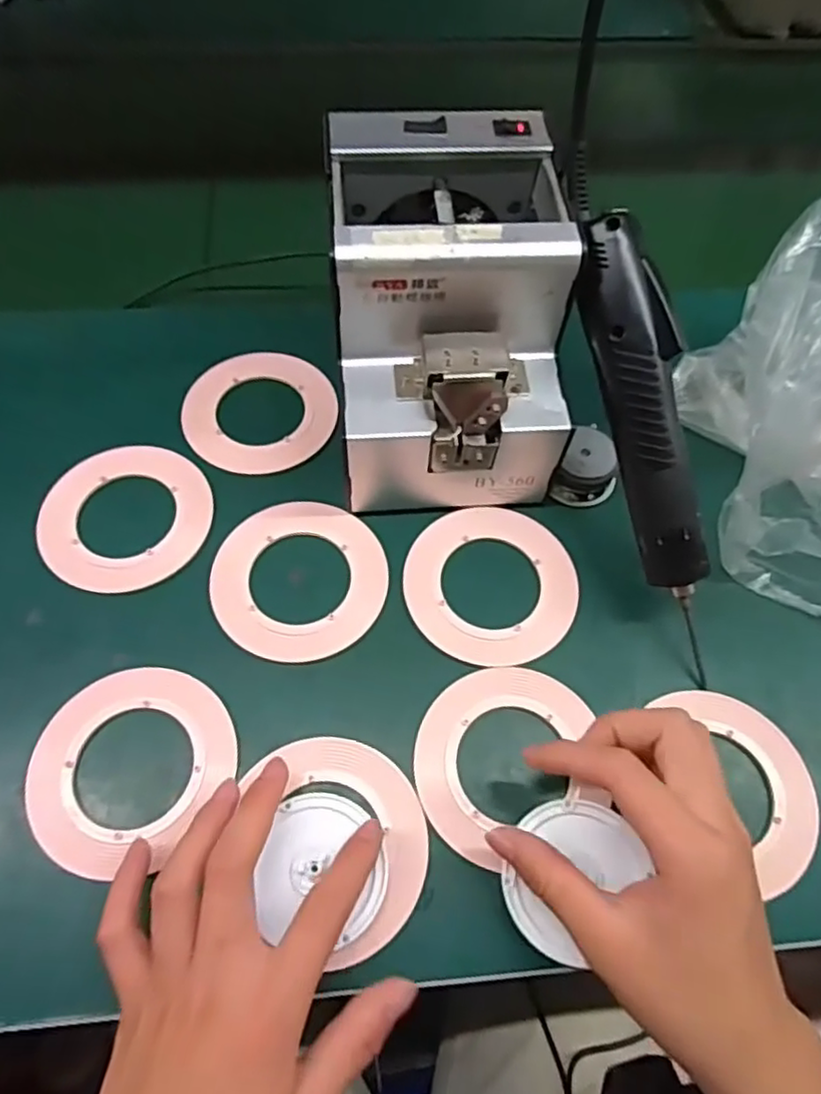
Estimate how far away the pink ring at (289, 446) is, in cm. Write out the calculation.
Opposite edges: (180, 413), (338, 413)
Physical size ≈ 10.8 cm
Size in pixels = 338 - 180 = 158 px
Focal length ≈ 660 px
Distance = focal length * physical size / size in pixels = 660 * 10.8 / 158 = 45.1 cm
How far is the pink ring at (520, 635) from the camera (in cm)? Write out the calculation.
Opposite edges: (402, 587), (578, 587)
Physical size ≈ 10.5 cm
Size in pixels = 578 - 402 = 176 px
Distance = focal length * physical size / size in pixels = 660 * 10.5 / 176 = 39.4 cm
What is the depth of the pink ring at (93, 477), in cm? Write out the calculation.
Opposite edges: (37, 517), (213, 517)
Physical size ≈ 10.9 cm
Size in pixels = 213 - 37 = 176 px
Distance = focal length * physical size / size in pixels = 660 * 10.9 / 176 = 40.9 cm
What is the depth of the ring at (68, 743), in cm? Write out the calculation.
Opposite edges: (25, 773), (236, 773)
Physical size ≈ 10.9 cm
Size in pixels = 236 - 25 = 211 px
Distance = focal length * physical size / size in pixels = 660 * 10.9 / 211 = 34.1 cm
